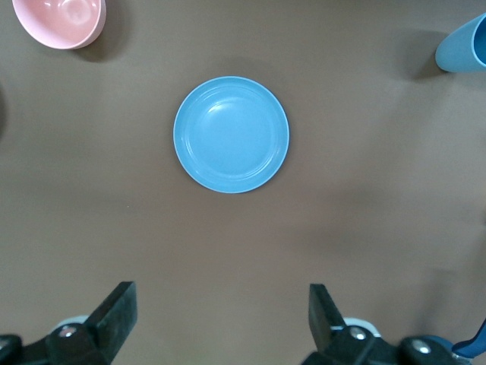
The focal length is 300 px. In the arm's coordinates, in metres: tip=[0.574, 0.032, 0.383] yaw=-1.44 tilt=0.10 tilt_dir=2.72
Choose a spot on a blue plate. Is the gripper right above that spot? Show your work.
Blue plate: at (231, 125)
Going straight down, the gripper lands at: (247, 175)
Error right in the picture ≈ -0.026 m
Error up in the picture ≈ 0.089 m
Picture right, in the arm's axes = (cos(yaw), sin(yaw)) = (cos(-1.44), sin(-1.44)) = (0.130, -0.991)
Picture up, in the arm's axes = (-sin(yaw), cos(yaw)) = (0.991, 0.130)
Move = error right × picture right + error up × picture up = -0.026 × (0.130, -0.991) + 0.089 × (0.991, 0.130) = (0.085, 0.037) m
Goal = tip + move = (0.574, 0.032) + (0.085, 0.037) = (0.659, 0.069) m
Length of the move = √(0.085² + 0.037²) = 0.093 m
Lined up (within 0.02 m)? 0.093 ≥ 0.02, so no
